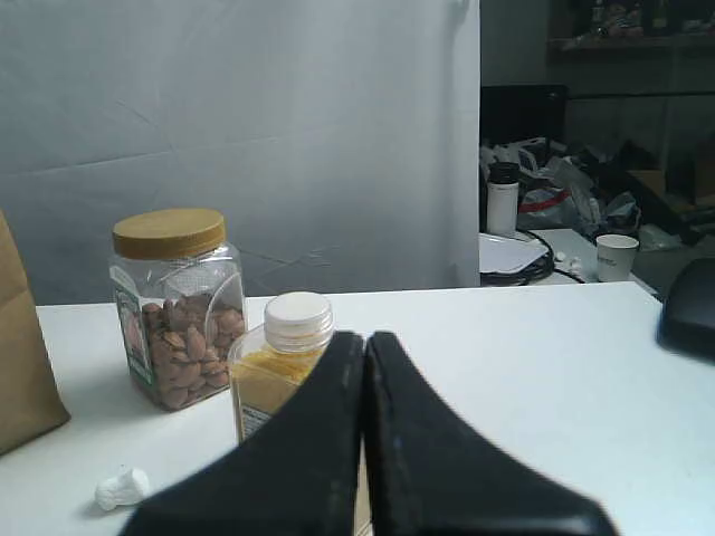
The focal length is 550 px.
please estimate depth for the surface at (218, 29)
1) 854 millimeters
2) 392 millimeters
1
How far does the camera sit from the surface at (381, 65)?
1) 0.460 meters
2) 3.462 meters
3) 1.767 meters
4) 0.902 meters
4
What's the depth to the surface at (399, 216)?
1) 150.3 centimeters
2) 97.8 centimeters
2
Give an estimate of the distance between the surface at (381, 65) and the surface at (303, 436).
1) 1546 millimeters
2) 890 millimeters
2
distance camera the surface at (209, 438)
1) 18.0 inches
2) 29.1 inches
1
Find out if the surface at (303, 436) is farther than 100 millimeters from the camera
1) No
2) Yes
1
